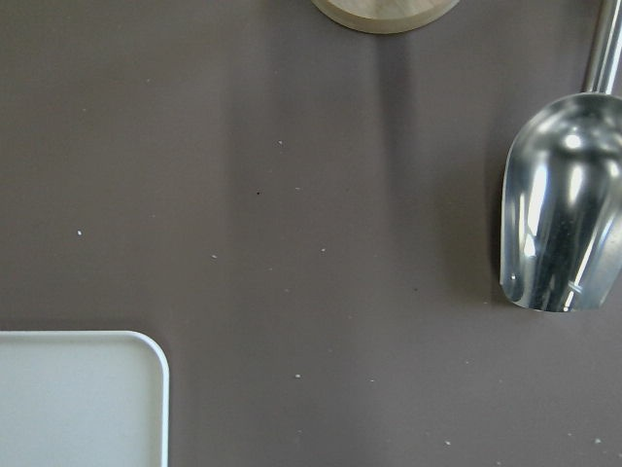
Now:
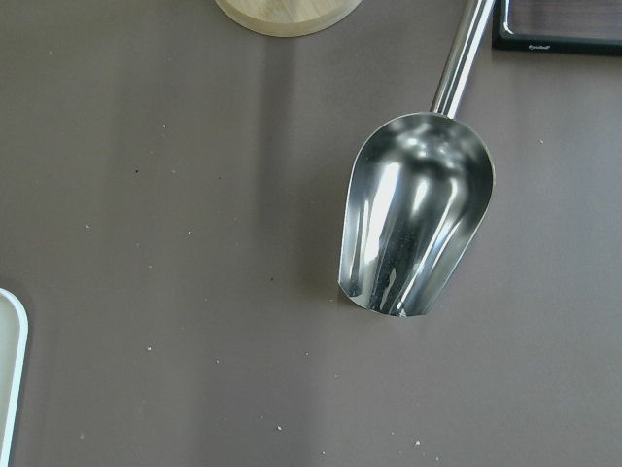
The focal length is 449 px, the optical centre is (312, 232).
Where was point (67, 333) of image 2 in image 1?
[209, 368]
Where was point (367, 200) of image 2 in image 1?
[523, 195]
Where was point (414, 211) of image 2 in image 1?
[571, 201]
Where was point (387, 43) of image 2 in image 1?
[504, 27]
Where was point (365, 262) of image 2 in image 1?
[526, 260]
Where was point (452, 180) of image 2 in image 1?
[609, 162]
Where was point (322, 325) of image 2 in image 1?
[479, 331]
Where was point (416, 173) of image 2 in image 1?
[568, 160]
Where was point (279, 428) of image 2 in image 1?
[448, 443]
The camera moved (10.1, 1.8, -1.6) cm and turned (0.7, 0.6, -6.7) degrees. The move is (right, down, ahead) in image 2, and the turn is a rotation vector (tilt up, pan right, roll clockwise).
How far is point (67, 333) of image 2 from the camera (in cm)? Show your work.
In image 1: (209, 368)
Lens distortion: small
With the camera's turn undone = (209, 368) rotated by (-0.7, -0.6, 6.7) degrees = (188, 361)
Shift in x = 188 - 67 = 121 px
Pixels from centre = 188 - 312 = -124 px
Depth = (focal length * move right - pixels from centre * move ahead) / shift = (449 * 10.1 - (-124) * (-1.6)) / 121 = (4534.9 - 198.4) / 121 = 4336.5 / 121 = 35.8 cm
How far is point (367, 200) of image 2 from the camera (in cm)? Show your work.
In image 1: (523, 195)
Lens distortion: small
With the camera's turn undone = (523, 195) rotated by (-0.7, -0.6, 6.7) degrees = (520, 225)
Shift in x = 520 - 367 = 153 px
Pixels from centre = 520 - 312 = 208 px
Depth = (focal length * move right - pixels from centre * move ahead) / shift = (449 * 10.1 - 208 * (-1.6)) / 153 = (4534.9 - (-332.8)) / 153 = 4867.7 / 153 = 31.8 cm
